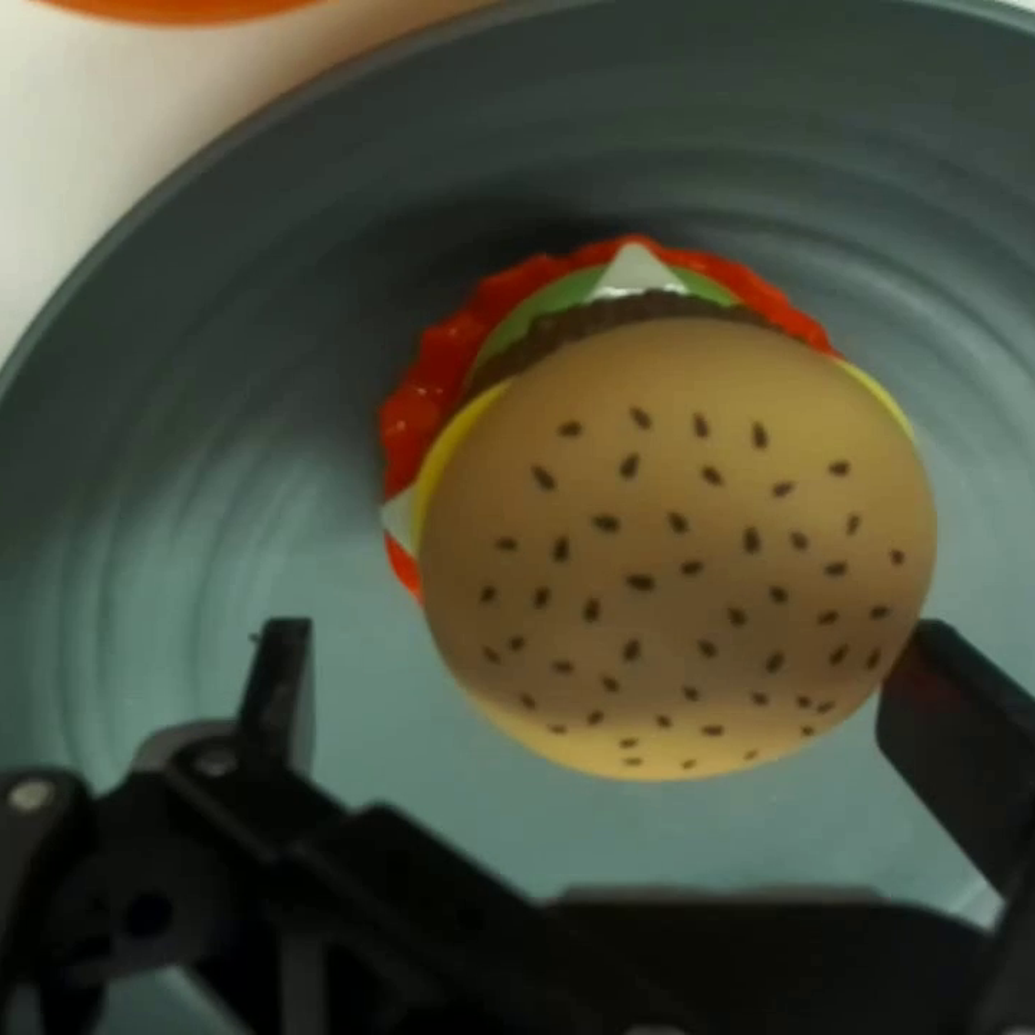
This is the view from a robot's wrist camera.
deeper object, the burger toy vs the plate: The plate.
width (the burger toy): 63 millimeters.
